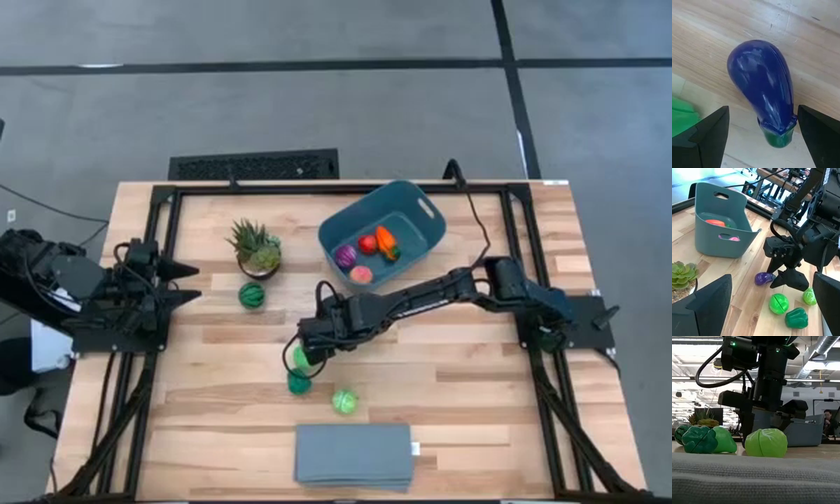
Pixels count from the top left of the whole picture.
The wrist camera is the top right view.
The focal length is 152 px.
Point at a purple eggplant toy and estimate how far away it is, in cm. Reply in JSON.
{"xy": [762, 91], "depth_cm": 8.5}
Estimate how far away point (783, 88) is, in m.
0.086
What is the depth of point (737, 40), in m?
0.113
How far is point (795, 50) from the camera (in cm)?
11.0
